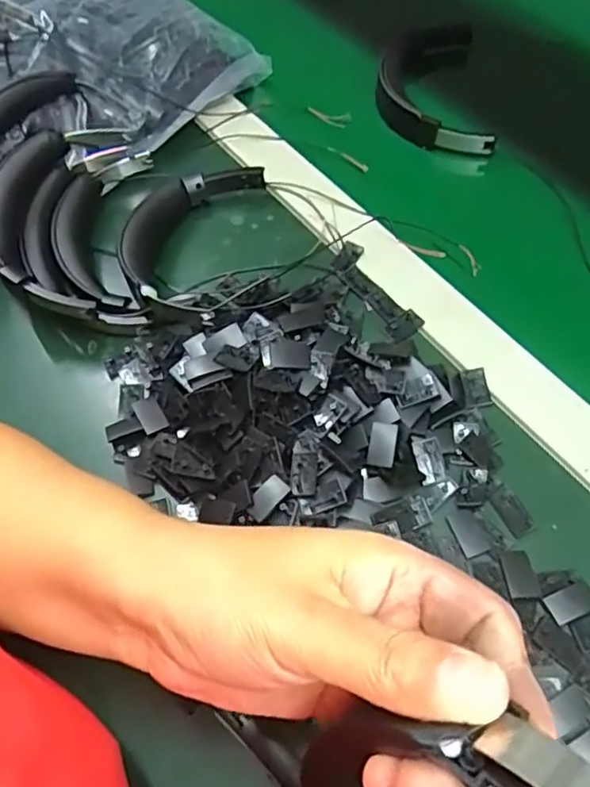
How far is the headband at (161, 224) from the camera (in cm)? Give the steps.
Edge pixels: (245, 167), (175, 321)
Actual span ≈ 11.8 cm
Span in pixels = √((245 − 175)² + (321 − 167)²) = 169 px
Focal length ≈ 630 px
Distance from the camera = focal length × actual span ÷ span in pixels = 630 × 11.8 ÷ 169 = 44.0 cm
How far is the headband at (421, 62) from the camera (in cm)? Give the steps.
Edge pixels: (449, 24), (449, 152)
Actual span ≈ 10.9 cm
Span in pixels = 152 − 24 = 128 px
Distance from the camera = focal length × actual span ÷ span in pixels = 630 × 10.9 ÷ 128 = 53.6 cm
